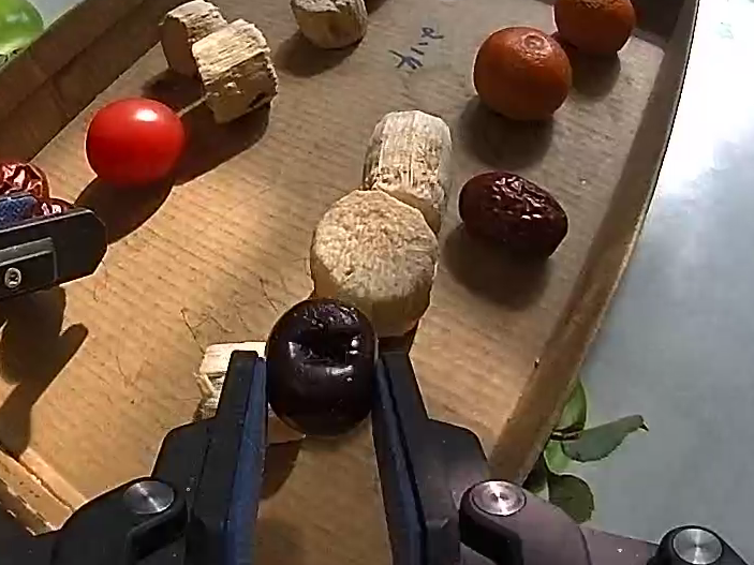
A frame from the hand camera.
To wedge a folded napkin into the gap between the dark date at (502, 206) and the cherry tomato at (133, 143), which side of the dark date at (502, 206) should it go against, from the camera's view: left or right?
left
If the frame were rotated by one half-turn, where would the cherry tomato at (133, 143) sit relative to the dark date at (502, 206), left or right?
right
